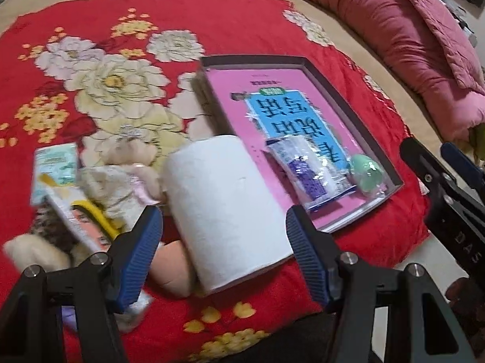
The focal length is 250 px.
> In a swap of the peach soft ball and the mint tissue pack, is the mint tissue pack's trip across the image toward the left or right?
right
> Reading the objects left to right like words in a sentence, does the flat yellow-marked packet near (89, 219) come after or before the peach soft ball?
before
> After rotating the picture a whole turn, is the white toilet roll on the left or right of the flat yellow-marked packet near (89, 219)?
right
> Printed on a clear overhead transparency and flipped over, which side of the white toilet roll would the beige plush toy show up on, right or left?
right
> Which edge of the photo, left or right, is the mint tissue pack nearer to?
left
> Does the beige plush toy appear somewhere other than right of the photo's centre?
yes
